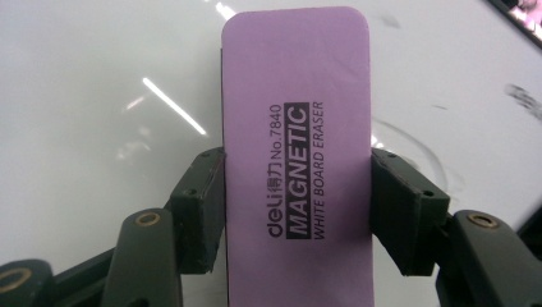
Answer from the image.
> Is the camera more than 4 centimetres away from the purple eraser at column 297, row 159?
yes
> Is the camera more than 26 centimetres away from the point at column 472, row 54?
no
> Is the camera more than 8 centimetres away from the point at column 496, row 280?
no
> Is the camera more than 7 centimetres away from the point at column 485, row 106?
yes
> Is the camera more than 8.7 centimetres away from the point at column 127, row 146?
yes
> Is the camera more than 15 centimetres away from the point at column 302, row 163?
no
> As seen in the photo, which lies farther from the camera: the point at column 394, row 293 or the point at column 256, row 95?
the point at column 394, row 293
